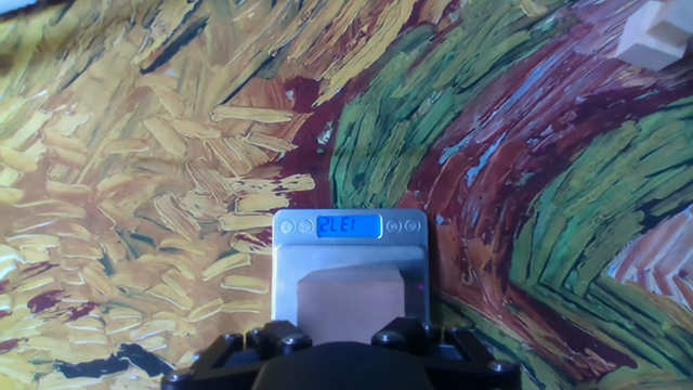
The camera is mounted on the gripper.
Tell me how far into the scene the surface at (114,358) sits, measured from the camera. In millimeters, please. 339 millimeters
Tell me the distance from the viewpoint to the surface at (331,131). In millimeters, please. 341 millimeters
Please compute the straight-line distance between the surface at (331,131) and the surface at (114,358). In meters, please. 0.217 meters
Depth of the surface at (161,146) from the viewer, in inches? 13.7 inches
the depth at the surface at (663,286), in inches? 12.5 inches
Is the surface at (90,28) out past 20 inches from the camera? no
